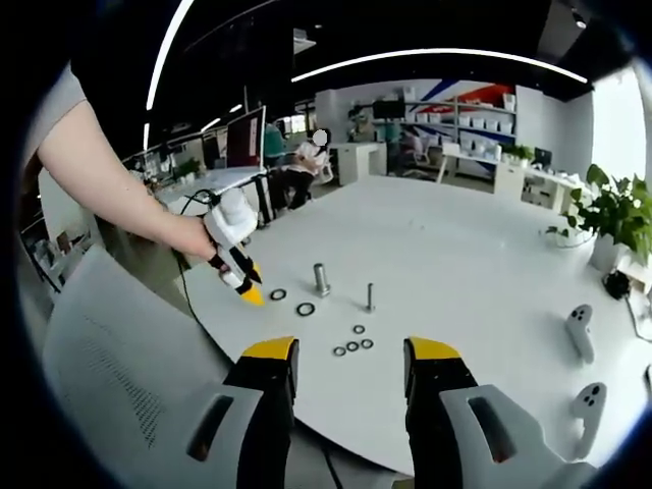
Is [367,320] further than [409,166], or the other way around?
[409,166]

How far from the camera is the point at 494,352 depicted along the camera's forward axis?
24.0cm

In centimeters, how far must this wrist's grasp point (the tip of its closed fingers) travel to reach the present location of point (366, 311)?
24.0

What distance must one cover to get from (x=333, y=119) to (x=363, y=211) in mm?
5431

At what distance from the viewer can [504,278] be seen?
14.90 inches

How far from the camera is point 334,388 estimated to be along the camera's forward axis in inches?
9.35

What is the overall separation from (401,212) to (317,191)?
2.952 metres

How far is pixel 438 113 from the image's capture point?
14.054ft

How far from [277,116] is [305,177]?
12.307ft

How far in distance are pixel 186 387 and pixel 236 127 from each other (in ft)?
3.081

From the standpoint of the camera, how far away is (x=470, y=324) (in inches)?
11.78

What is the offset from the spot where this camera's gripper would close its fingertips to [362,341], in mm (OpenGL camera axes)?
(17, -91, -175)

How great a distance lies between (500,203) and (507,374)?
2.768ft

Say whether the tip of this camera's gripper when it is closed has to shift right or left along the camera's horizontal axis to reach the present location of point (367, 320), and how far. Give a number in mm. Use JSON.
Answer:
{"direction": "right", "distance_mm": 28}

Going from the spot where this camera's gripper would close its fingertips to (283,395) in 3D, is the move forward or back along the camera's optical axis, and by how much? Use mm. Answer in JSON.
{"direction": "back", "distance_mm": 65}

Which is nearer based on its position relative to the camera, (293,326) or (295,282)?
(293,326)

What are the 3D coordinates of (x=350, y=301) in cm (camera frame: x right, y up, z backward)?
(1.4, -10.2, -38.3)

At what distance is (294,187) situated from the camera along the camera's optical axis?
108.08 inches

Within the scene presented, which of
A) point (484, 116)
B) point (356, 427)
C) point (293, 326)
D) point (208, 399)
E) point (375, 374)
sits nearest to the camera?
point (208, 399)

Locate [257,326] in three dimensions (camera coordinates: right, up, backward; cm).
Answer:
(-15.1, -14.3, -33.8)

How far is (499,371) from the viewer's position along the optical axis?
0.211 metres

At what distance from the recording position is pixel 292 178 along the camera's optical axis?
8.888 feet

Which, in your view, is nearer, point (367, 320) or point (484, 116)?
point (367, 320)

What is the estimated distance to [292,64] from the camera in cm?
355.7

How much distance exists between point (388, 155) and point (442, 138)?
1875 millimetres

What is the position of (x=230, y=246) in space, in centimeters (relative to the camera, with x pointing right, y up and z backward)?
(-16.7, -0.2, -29.0)

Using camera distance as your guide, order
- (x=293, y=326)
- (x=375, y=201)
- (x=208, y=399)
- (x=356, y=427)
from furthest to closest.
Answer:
(x=375, y=201) > (x=293, y=326) > (x=356, y=427) > (x=208, y=399)
